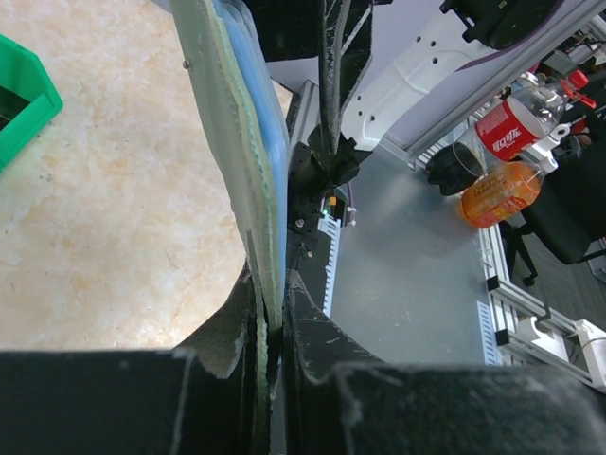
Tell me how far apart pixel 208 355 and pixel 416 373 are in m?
0.050

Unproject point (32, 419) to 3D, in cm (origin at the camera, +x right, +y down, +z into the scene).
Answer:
(-2.0, 1.5, 2.9)

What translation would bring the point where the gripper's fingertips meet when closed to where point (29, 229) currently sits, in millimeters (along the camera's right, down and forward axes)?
(-285, -17, 270)

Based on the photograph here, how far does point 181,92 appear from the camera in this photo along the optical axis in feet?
2.152

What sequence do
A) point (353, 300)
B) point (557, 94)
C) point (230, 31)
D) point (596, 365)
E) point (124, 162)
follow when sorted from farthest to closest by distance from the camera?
point (596, 365) → point (557, 94) → point (353, 300) → point (124, 162) → point (230, 31)

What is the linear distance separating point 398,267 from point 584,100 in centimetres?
46.3

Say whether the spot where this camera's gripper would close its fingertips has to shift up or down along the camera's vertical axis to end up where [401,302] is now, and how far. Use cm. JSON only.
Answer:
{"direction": "down", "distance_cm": 10.8}

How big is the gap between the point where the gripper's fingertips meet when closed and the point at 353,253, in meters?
0.559

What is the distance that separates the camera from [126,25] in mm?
661

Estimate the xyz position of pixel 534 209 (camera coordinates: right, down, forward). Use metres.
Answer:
(1.301, -0.104, 2.399)

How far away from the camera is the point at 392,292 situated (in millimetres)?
708

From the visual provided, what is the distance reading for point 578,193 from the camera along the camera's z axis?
2617 millimetres

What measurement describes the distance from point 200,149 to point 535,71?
78.7 centimetres

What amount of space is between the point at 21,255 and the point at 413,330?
573mm

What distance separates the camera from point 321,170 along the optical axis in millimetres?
642

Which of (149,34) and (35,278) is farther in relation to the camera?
(149,34)

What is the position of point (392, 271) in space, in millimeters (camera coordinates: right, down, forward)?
(156, 78, 736)

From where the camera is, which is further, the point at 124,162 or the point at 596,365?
the point at 596,365

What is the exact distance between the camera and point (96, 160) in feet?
1.661

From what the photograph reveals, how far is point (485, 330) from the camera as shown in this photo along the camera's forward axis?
807 mm

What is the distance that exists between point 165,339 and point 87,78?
392mm

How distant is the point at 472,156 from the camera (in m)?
0.939

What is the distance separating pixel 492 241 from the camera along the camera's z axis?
1.004 metres

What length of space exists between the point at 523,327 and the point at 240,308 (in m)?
0.916

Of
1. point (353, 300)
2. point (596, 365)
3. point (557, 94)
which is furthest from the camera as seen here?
point (596, 365)

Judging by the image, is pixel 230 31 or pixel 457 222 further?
pixel 457 222

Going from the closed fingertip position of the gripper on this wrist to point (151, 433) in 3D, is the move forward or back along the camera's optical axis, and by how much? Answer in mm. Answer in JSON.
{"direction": "back", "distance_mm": 115}
